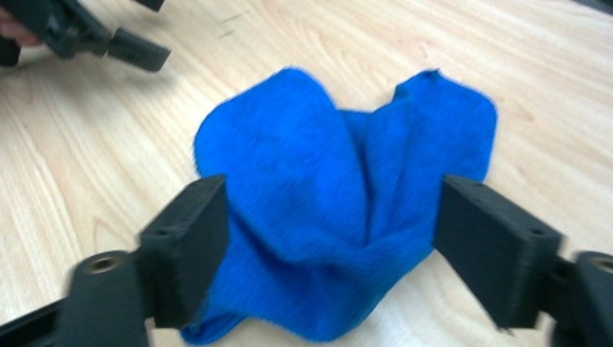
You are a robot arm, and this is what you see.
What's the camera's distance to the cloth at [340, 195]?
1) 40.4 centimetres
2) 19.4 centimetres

2

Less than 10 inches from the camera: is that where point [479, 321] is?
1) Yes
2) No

1

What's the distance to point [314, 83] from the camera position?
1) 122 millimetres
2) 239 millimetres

2

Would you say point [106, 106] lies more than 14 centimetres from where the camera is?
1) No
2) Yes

2

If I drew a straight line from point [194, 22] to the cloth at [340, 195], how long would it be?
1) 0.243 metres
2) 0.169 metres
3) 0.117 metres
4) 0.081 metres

1

